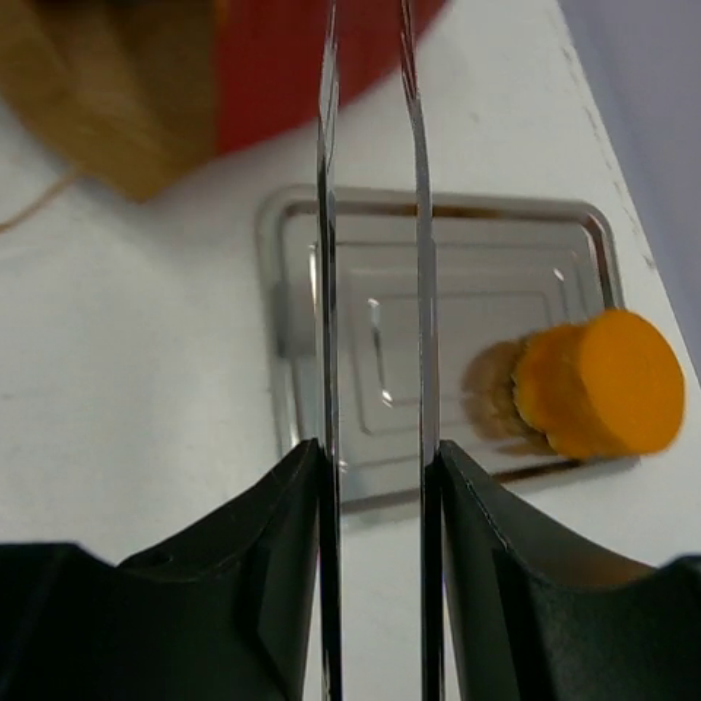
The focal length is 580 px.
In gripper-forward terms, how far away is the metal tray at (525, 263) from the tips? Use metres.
0.319
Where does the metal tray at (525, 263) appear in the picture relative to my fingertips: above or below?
above
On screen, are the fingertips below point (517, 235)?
yes
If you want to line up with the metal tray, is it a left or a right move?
right
